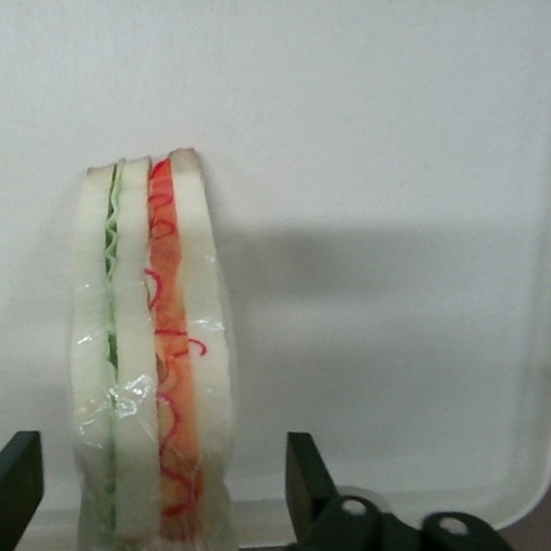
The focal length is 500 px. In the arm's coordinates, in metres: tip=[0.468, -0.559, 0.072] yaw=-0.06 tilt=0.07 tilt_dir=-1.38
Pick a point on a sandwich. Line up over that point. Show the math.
Sandwich: at (158, 356)
Spot straight below the gripper: (167, 447)
Error right in the image ~ -0.002 m
Error up in the image ~ 0.034 m
Image right, in the arm's axes = (cos(yaw), sin(yaw)) = (cos(-0.06), sin(-0.06)) = (0.998, -0.060)
Image up, in the arm's axes = (-sin(yaw), cos(yaw)) = (0.060, 0.998)
Move = error right * image right + error up * image up = -0.002 * (0.998, -0.060) + 0.034 * (0.060, 0.998) = (0.000, 0.034) m
New position = tip + move = (0.468, -0.559) + (0.000, 0.034) = (0.468, -0.525) m
Distance to move = sqrt(0.000**2 + 0.034**2) = 0.034 m
Already lined up (within 0.02 m)? 0.034 >= 0.02, so no
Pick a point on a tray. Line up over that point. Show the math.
Tray: at (408, 165)
Spot straight below the gripper: (167, 447)
Error right in the image ~ 0.099 m
Error up in the image ~ 0.088 m
Image right, in the arm's axes = (cos(yaw), sin(yaw)) = (cos(-0.06), sin(-0.06)) = (0.998, -0.060)
Image up, in the arm's axes = (-sin(yaw), cos(yaw)) = (0.060, 0.998)
Move = error right * image right + error up * image up = 0.099 * (0.998, -0.060) + 0.088 * (0.060, 0.998) = (0.104, 0.082) m
New position = tip + move = (0.468, -0.559) + (0.104, 0.082) = (0.572, -0.477) m
Distance to move = sqrt(0.104**2 + 0.082**2) = 0.132 m
Already lined up (within 0.02 m)? 0.132 >= 0.02, so no
